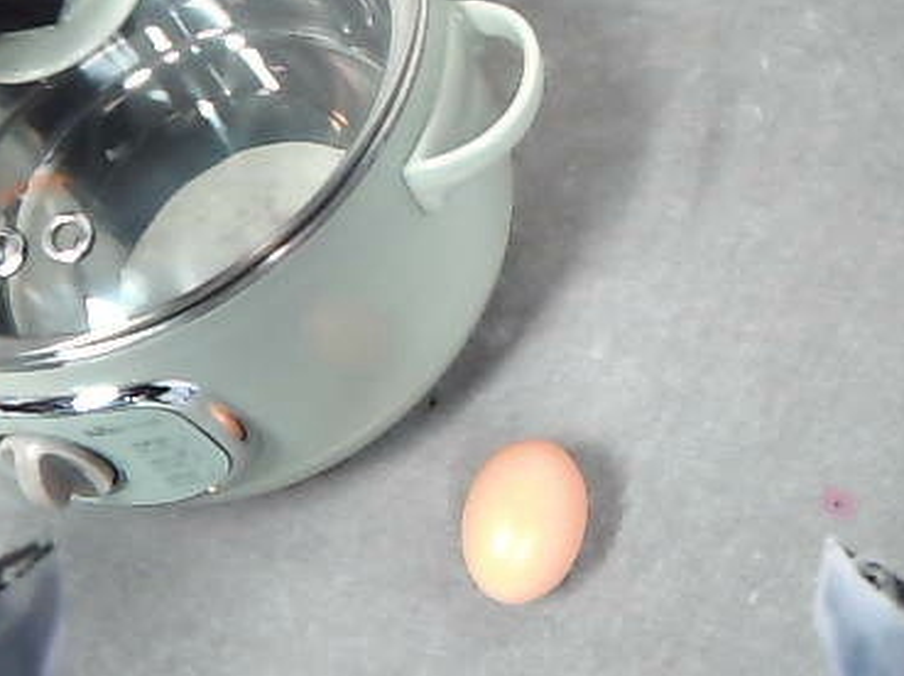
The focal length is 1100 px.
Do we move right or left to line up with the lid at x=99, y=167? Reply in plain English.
Left!

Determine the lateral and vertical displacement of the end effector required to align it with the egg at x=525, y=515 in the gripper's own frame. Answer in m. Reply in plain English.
You'd move 0.021 m to the right and 0.112 m down.

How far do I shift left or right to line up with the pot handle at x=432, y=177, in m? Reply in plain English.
Looks like 0.010 m to the left.

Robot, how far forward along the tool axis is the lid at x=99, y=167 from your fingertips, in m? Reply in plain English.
Something like 0.354 m.

